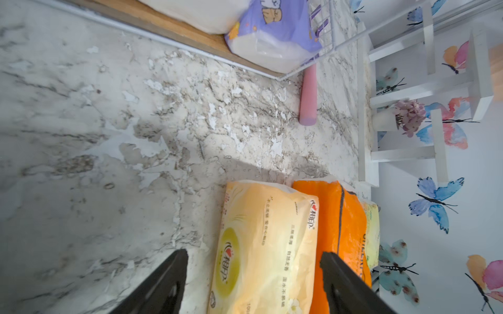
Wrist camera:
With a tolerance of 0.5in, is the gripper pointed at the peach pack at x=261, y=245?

nope

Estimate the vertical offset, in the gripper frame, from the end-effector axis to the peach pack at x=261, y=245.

1.1in down

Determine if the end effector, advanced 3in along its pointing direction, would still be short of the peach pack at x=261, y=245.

nope

